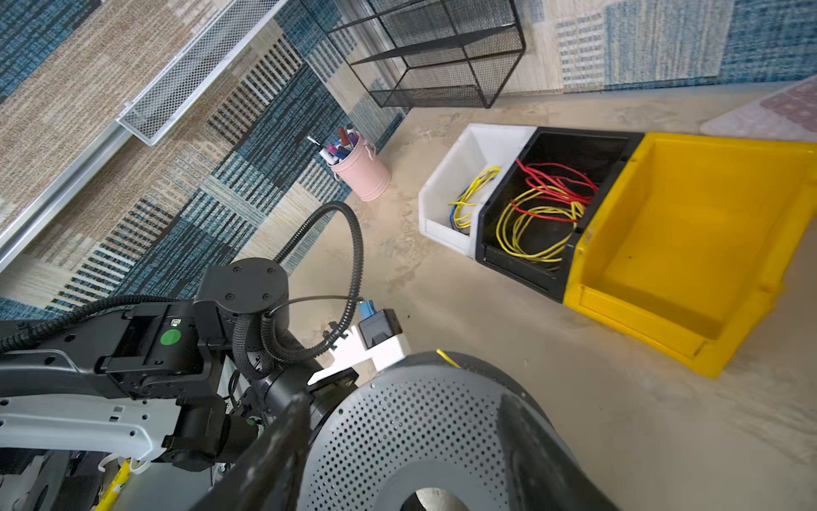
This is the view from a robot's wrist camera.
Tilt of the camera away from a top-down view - 47 degrees
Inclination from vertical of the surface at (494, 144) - 9 degrees
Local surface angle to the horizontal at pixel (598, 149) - 67 degrees
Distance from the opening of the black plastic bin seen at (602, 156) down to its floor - 0.074 meters
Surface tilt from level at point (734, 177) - 82 degrees
